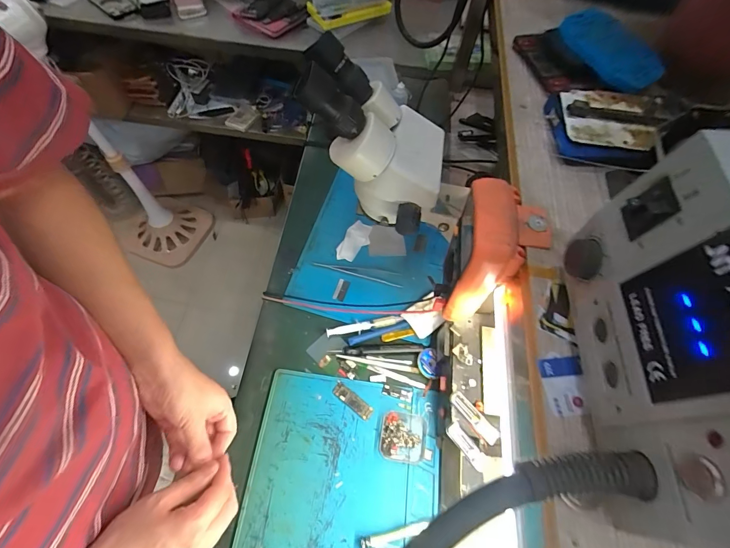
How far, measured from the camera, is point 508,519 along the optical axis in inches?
17.71

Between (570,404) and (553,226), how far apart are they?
0.153m

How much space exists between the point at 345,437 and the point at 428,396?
133 mm

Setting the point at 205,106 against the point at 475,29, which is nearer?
the point at 475,29

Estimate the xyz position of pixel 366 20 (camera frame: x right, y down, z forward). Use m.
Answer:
(0.004, -0.600, 0.860)

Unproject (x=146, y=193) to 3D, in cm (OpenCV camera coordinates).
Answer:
(-81.3, -29.9, 134.7)

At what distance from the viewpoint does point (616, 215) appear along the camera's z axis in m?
0.230

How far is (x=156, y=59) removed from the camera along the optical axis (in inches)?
43.49

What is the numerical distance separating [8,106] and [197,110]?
38.39 inches

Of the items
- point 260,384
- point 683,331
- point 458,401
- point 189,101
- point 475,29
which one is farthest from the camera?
point 189,101

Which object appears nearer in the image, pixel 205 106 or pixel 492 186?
pixel 492 186

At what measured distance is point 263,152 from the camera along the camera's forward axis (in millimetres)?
1458

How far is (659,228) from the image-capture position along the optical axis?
0.653ft

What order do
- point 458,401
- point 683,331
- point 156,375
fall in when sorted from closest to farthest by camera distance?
1. point 683,331
2. point 156,375
3. point 458,401

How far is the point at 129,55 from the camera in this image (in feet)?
3.516

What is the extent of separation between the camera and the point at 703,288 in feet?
0.559

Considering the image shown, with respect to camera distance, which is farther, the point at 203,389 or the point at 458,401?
the point at 458,401

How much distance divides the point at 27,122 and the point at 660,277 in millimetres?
425

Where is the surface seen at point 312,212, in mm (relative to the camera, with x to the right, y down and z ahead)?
(-114, -133, 787)

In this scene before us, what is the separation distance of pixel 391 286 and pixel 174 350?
1.134 ft

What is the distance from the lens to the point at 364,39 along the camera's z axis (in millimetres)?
880

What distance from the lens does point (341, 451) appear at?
0.497m

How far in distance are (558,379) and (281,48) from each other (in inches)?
35.84
